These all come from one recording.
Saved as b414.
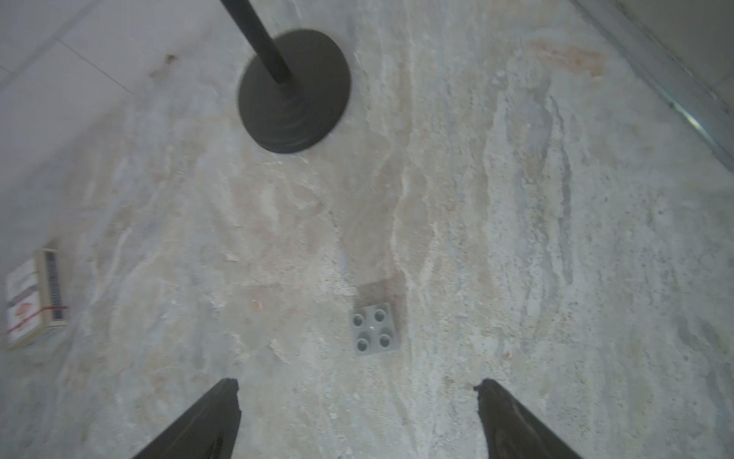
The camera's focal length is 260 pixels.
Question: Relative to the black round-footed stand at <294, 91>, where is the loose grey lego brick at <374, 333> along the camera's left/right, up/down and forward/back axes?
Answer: 7.3 cm right, 19.8 cm down and 6.0 cm back.

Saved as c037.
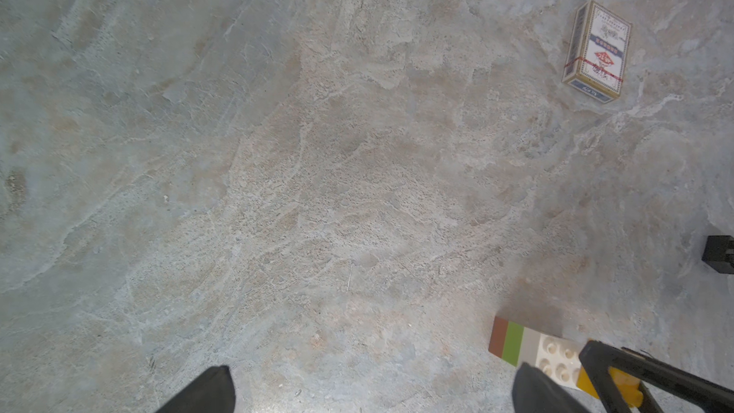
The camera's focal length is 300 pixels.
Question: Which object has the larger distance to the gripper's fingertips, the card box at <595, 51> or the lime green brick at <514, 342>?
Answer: The card box.

